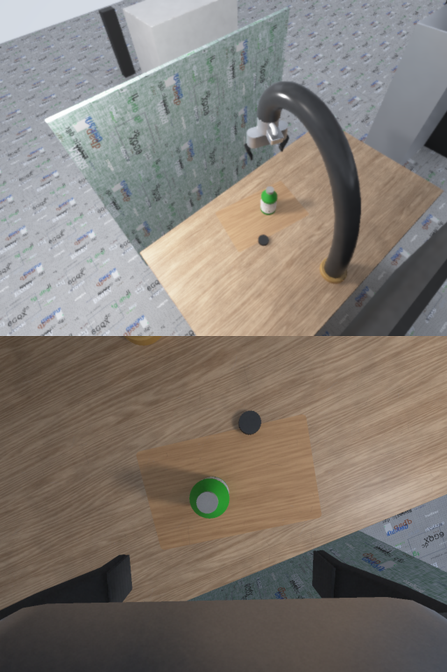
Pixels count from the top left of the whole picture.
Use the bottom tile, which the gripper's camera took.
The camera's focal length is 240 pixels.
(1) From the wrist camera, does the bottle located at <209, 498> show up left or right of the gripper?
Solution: left
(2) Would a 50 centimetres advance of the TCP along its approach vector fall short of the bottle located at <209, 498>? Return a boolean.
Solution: false
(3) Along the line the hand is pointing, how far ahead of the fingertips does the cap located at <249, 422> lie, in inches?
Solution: 12.9 inches
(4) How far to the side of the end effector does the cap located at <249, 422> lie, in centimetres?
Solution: right: 4.7 centimetres
